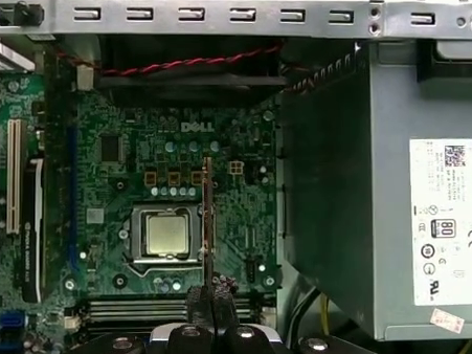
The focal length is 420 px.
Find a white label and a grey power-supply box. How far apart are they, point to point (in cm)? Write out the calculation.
White label: pixel (453, 171), depth ≈ 19.5 cm
Grey power-supply box: pixel (402, 139), depth ≈ 19.5 cm
Offset across the image ≈ 2.9 cm
Depth offset = 19.5 - 19.5 = 0.0 cm
Total distance = √(offset across the image² + depth offset²) = √(2.9² + 0.0²) = 2.9 cm
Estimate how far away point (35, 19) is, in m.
0.17
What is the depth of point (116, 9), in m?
0.17
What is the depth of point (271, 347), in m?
0.10
